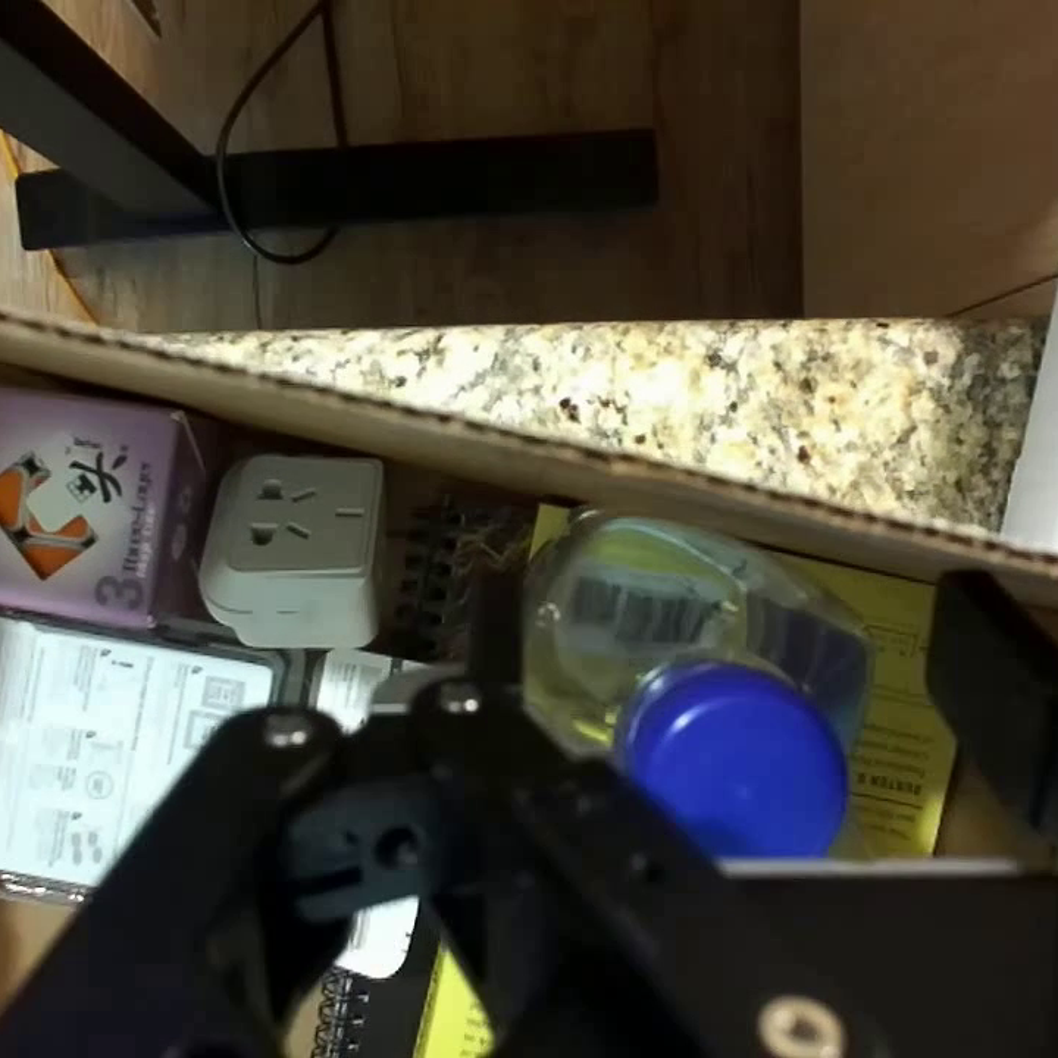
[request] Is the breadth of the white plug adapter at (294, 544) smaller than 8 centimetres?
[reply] Yes
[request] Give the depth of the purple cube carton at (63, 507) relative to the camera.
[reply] Approx. 29.6 centimetres
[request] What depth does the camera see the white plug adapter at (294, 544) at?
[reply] Approx. 31.0 centimetres
